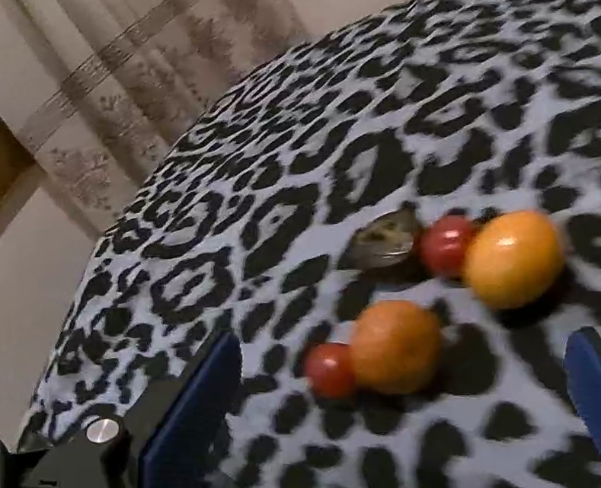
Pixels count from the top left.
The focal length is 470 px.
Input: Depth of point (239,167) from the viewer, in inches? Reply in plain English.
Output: Point (239,167) has a depth from the camera of 16.7 inches.
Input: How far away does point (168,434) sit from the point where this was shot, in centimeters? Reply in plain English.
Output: From where the picture was taken, point (168,434) is about 8.3 centimeters away.
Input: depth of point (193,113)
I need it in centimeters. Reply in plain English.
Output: Point (193,113) appears at a camera distance of 92.6 centimeters.
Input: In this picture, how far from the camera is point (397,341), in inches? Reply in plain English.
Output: The estimated depth of point (397,341) from the camera is 7.0 inches.
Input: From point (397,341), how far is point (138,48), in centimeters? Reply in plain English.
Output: The Euclidean distance from point (397,341) to point (138,48) measures 83.7 centimeters.
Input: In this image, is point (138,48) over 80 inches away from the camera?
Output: no
